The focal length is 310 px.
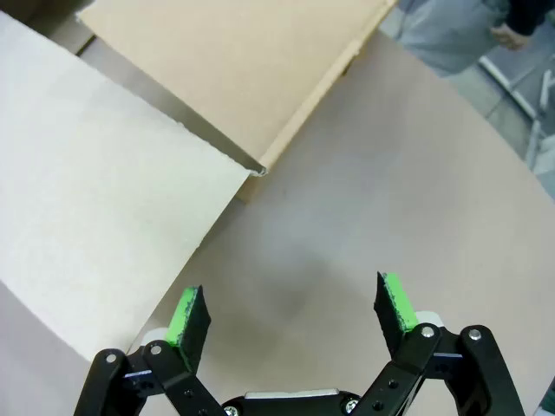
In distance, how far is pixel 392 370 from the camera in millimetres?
82

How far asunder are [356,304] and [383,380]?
0.180 m

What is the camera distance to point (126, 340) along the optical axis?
0.123 m

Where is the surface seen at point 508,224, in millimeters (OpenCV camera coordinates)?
(250, 10, 280)

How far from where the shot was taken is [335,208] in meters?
0.259

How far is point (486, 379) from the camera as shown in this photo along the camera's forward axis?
0.072 meters

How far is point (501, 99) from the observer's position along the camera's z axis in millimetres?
1339

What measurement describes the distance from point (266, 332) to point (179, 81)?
19.4 centimetres

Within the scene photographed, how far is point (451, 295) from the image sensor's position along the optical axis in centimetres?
26.4

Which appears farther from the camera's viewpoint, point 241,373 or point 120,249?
point 241,373

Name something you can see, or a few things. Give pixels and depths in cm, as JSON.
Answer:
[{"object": "box", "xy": [233, 70], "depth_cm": 14.3}]

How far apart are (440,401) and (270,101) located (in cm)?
31.7

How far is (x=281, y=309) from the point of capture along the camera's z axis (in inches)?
9.68

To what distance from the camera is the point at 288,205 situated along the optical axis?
10.02 inches

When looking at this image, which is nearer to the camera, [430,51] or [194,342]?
[194,342]

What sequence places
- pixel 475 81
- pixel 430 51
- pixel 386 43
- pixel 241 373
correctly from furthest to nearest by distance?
pixel 475 81
pixel 430 51
pixel 386 43
pixel 241 373

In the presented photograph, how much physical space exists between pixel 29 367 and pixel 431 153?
44.4 cm

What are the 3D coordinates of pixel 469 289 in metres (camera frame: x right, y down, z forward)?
(0.189, 0.074, 0.267)
